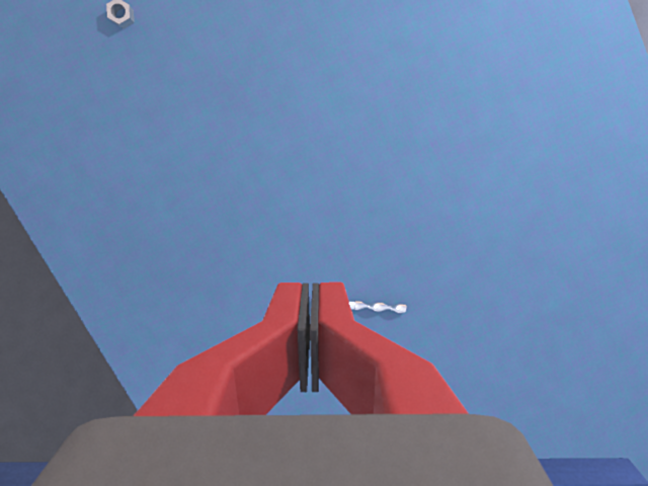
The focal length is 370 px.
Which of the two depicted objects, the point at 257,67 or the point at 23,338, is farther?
the point at 23,338

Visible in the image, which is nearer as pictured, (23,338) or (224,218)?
(224,218)

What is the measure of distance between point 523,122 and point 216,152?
10.28 inches

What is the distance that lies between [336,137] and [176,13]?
0.155 meters

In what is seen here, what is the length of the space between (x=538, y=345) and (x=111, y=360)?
0.376m

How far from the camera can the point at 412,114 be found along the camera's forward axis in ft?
1.027

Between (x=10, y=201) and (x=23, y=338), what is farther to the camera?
(x=23, y=338)

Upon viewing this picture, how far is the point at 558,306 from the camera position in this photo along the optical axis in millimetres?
341

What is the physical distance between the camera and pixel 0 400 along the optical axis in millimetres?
1009

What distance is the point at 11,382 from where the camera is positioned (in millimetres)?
1007

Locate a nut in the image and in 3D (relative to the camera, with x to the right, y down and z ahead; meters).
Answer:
(115, 8), at (-0.158, -0.178, 0.284)

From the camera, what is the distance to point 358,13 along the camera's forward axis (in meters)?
0.301

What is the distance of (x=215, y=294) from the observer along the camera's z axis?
316 mm

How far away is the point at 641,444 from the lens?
363 mm

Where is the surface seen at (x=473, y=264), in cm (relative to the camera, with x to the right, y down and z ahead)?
(13.2, 1.9, 33.1)

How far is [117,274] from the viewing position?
30.8 cm

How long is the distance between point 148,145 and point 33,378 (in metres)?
1.056

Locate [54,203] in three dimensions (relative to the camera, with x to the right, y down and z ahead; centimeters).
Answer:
(-21.5, -3.2, 29.8)
